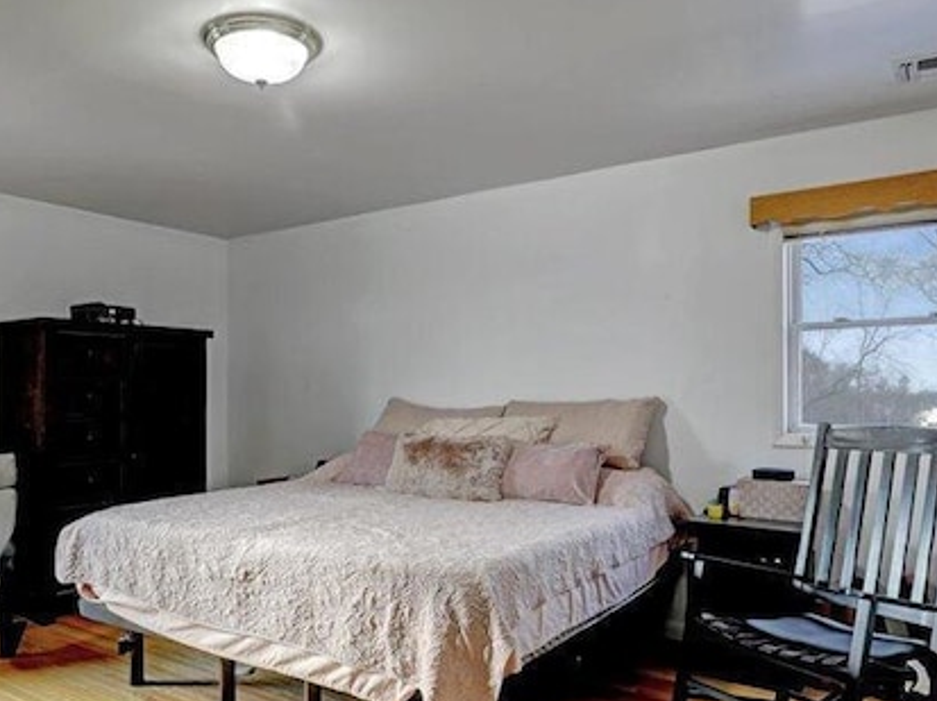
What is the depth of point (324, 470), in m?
4.50
